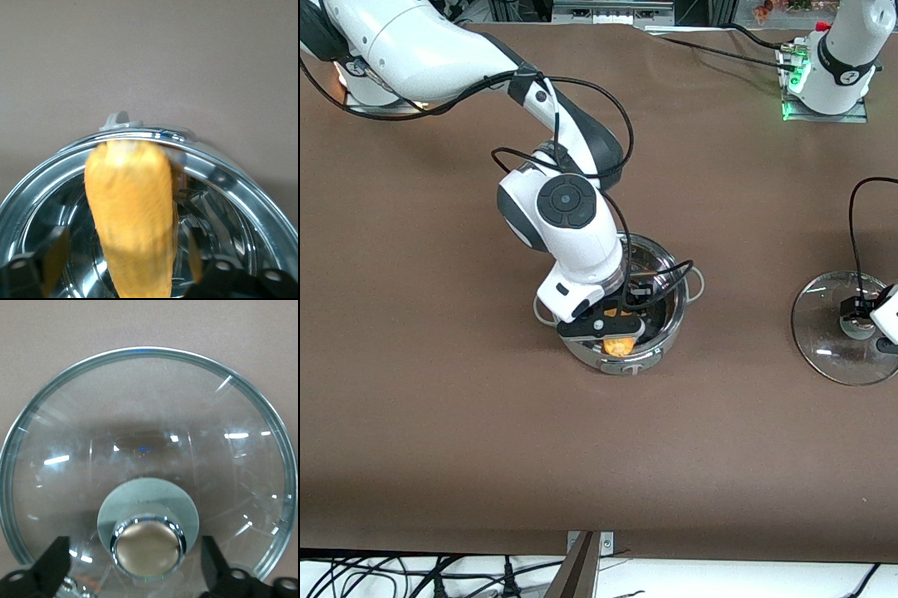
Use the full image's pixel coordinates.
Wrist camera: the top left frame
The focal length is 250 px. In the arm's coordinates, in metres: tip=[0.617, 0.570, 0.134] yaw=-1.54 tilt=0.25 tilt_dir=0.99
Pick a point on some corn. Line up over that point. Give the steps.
Corn: pixel (129, 216)
Going straight down, the gripper lands at: (130, 236)
Gap right in the image ≈ 0.004 m
Gap up in the image ≈ 0.018 m
Image right, in the arm's axes = (cos(yaw), sin(yaw)) = (cos(-1.54), sin(-1.54)) = (0.031, -1.000)
Image up, in the arm's axes = (-sin(yaw), cos(yaw)) = (1.000, 0.031)
Move = gap right × image right + gap up × image up = 0.004 × (0.031, -1.000) + 0.018 × (1.000, 0.031) = (0.018, -0.003) m
Goal = tip + move = (0.617, 0.570) + (0.018, -0.003) = (0.635, 0.567) m
Distance to move = √(0.018² + (-0.003)²) = 0.018 m
Lined up already (within 0.02 m)? 0.018 < 0.02, so yes
